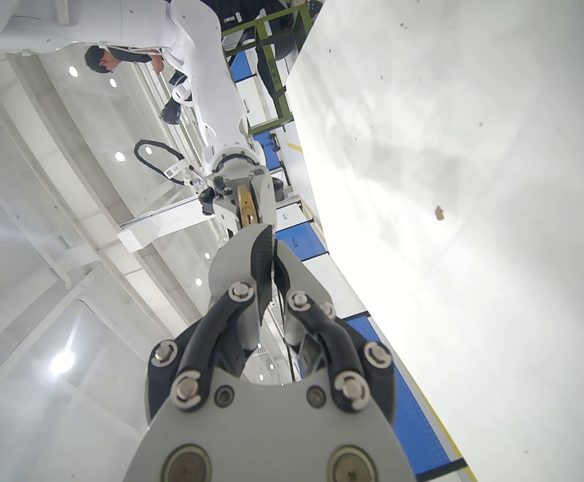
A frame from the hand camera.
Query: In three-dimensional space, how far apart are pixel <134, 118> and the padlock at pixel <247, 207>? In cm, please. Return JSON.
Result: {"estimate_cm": 570.2}
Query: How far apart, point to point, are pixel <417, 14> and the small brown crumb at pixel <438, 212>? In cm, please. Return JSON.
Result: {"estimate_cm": 15.5}
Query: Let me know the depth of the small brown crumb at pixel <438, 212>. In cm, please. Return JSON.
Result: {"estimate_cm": 19.8}
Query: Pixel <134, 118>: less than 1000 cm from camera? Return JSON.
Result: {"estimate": true}
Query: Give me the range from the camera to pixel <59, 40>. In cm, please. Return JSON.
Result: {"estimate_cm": 29.4}
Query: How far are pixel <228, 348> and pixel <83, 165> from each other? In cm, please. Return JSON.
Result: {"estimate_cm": 463.6}
